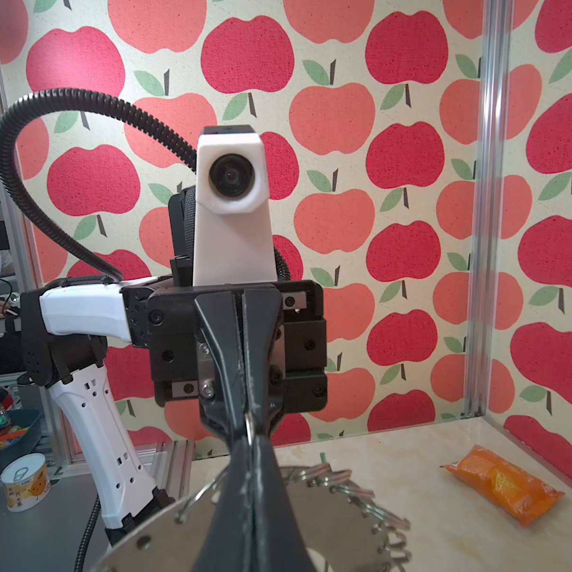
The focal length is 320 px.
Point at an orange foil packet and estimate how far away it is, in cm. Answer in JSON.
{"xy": [495, 477], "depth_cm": 55.7}
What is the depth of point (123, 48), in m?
0.628
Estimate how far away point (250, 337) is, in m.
0.138
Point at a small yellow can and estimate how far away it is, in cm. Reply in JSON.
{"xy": [25, 479], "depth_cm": 62.6}
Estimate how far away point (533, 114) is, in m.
0.641
